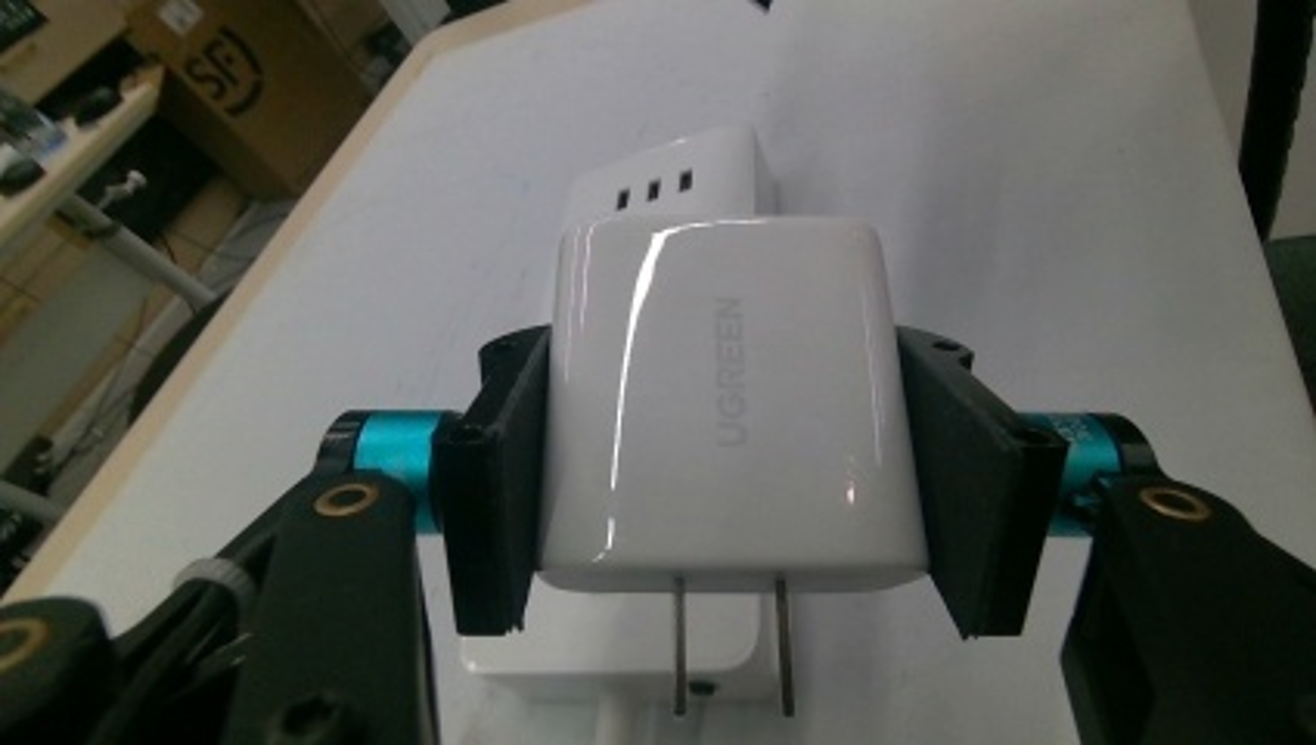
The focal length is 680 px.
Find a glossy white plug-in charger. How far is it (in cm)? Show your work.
Location: (727, 467)
Edge pixels: (550, 403), (904, 403)
Apparent size = 904 - 550 = 354 px
Real size ≈ 4.1 cm
Depth = focal length · real size / apparent size = 680 · 4.1 / 354 = 7.9 cm
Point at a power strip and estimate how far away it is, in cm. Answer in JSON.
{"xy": [591, 650], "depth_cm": 17.0}
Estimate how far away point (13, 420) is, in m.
1.427
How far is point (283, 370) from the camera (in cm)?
37.3
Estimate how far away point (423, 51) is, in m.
0.615
